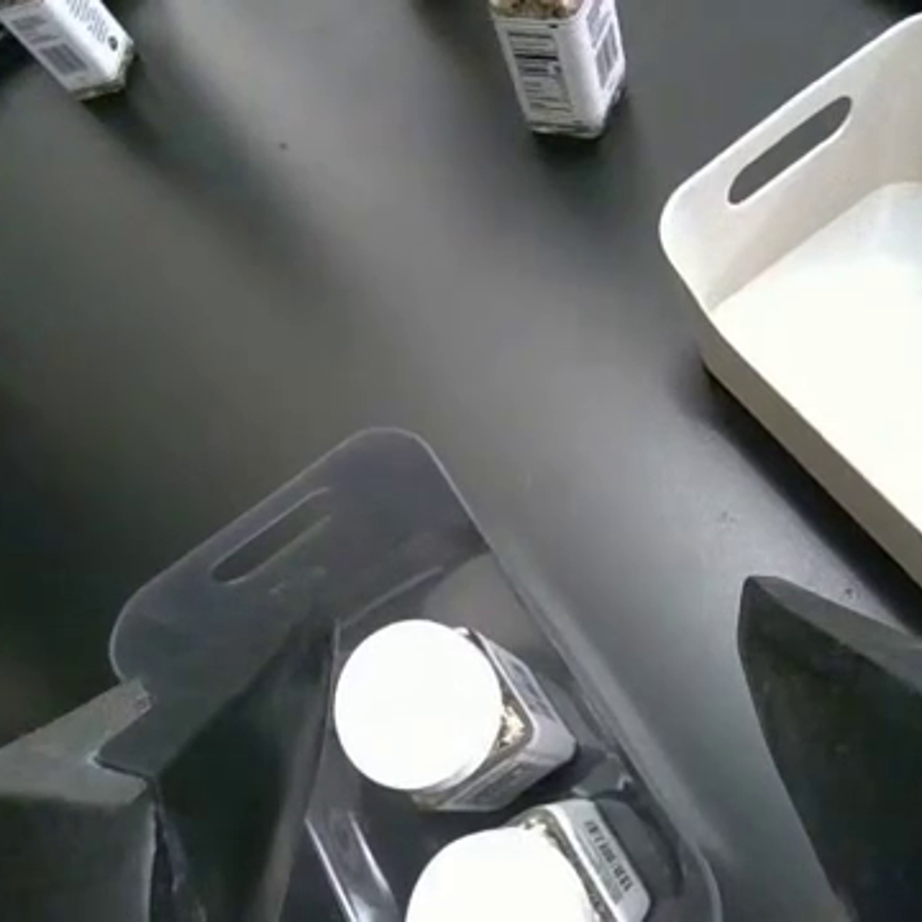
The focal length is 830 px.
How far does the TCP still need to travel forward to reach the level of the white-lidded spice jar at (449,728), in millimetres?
81

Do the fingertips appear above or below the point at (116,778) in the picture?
above

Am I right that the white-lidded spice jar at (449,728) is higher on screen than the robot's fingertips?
no

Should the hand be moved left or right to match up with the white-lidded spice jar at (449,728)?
left

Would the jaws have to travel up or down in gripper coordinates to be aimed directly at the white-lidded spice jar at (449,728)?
down

